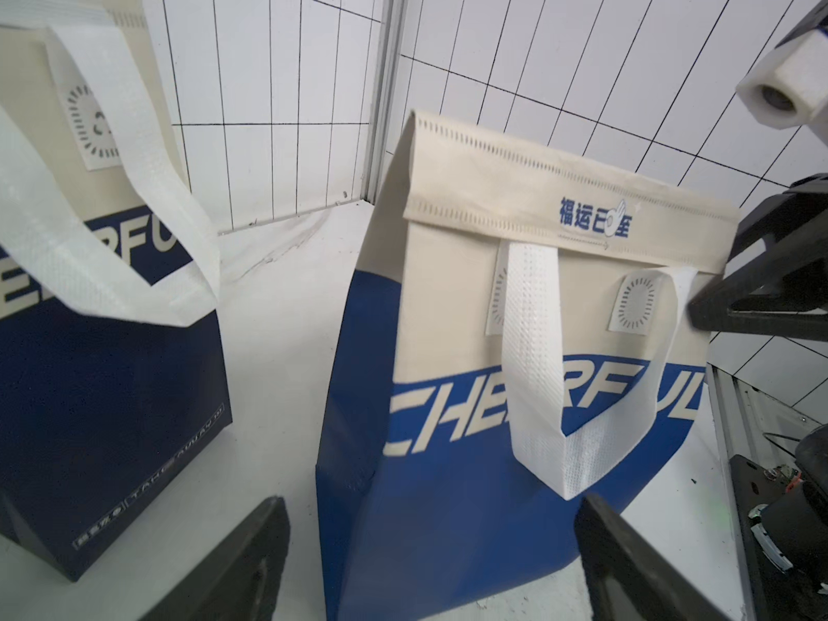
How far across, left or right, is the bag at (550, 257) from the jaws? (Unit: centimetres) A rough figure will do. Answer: Right 5 cm
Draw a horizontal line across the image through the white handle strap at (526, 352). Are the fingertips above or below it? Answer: Below
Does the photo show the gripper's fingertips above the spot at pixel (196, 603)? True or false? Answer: True
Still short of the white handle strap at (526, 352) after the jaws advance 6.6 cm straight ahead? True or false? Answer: False
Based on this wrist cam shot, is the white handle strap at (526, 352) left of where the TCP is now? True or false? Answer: False
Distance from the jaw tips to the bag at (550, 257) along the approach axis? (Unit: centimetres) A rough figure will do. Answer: ~6 cm
